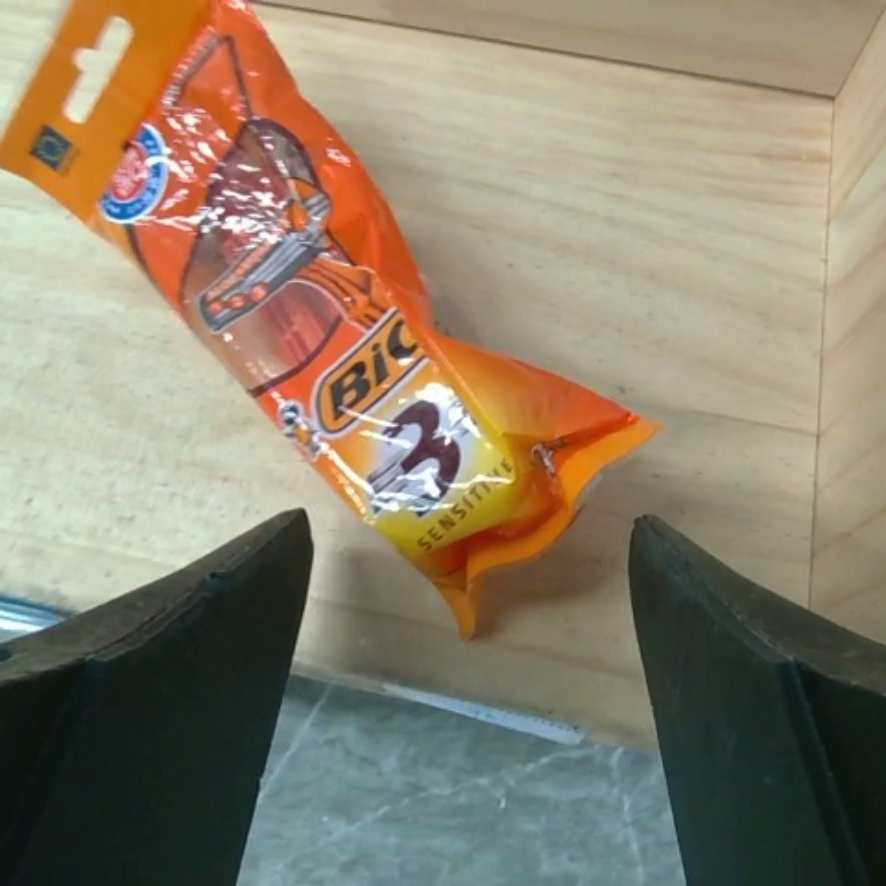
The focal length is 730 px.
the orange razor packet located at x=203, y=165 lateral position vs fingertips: 2.1 inches left
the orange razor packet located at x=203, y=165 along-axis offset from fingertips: 2.2 inches
